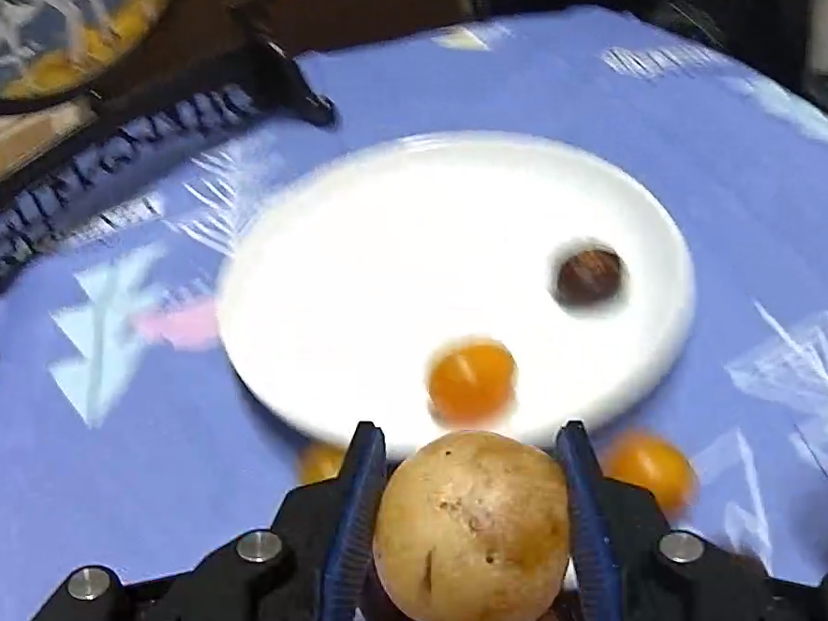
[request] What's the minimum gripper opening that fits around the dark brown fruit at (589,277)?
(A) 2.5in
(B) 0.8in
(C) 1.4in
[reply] C
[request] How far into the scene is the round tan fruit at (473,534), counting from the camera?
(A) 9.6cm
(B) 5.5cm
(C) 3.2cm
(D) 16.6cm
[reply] A
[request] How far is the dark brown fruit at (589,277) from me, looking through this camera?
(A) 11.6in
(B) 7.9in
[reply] A
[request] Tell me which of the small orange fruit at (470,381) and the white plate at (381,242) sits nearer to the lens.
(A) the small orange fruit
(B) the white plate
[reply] A
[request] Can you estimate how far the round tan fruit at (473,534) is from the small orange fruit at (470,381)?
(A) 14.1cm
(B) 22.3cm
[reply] A
